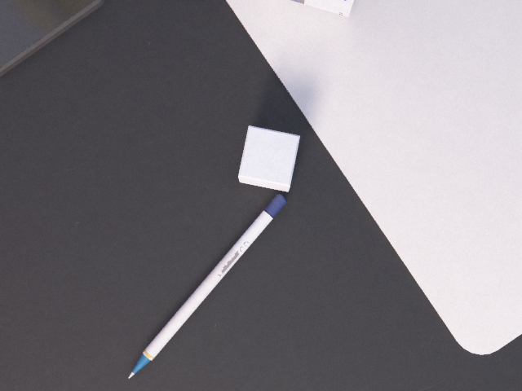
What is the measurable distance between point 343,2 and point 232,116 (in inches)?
3.53

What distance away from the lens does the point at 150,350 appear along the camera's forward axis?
39.3 centimetres

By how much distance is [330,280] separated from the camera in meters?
0.403

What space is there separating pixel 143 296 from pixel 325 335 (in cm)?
10.5

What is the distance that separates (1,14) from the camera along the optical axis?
0.411m

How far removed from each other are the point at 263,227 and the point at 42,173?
0.432 ft

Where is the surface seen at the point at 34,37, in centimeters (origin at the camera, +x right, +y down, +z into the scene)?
(-13.0, -9.1, 40.9)

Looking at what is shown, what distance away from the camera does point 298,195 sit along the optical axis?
1.339 ft

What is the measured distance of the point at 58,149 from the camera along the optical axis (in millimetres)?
411

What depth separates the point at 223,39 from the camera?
417mm

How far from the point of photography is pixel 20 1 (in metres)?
0.411

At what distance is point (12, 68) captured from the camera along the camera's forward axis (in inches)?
16.31

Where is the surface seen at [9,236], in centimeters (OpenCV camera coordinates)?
(-14.4, 2.4, 40.6)

